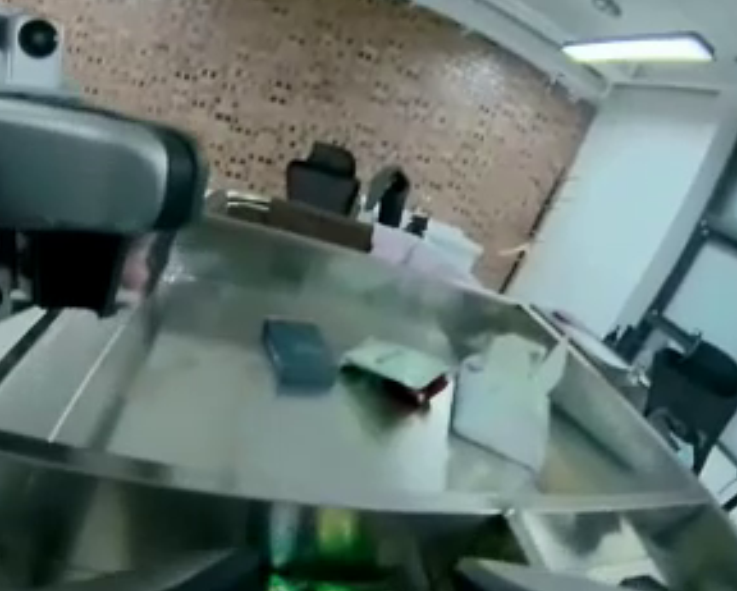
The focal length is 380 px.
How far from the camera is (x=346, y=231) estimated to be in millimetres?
764

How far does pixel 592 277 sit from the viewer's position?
10.055 ft

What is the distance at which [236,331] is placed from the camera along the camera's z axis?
373mm

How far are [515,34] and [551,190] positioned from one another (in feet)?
4.878

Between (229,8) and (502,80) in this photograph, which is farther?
(502,80)

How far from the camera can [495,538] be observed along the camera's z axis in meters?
0.155

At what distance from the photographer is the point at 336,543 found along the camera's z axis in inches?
5.75

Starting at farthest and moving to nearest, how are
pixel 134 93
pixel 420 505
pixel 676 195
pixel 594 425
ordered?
pixel 134 93
pixel 676 195
pixel 594 425
pixel 420 505

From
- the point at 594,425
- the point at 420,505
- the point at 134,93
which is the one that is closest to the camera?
the point at 420,505

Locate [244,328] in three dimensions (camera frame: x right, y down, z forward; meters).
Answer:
(-0.127, 0.032, 0.383)

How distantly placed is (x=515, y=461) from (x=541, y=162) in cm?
385.0

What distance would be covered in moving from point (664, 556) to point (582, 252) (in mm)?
3454

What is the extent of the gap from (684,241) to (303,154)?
3.171 metres

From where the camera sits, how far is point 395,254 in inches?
31.43

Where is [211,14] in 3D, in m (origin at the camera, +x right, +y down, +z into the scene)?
(-1.223, -2.303, 2.722)

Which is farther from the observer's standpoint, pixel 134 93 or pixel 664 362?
pixel 134 93

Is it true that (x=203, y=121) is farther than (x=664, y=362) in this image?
Yes

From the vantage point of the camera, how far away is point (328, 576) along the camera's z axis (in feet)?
0.511

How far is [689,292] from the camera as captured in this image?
2.465 m

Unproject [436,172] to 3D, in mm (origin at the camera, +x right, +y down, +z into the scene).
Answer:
(616, -1132, 3523)

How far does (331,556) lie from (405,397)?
0.218 metres

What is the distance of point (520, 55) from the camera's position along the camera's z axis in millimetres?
3044

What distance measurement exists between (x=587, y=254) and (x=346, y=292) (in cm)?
331.6
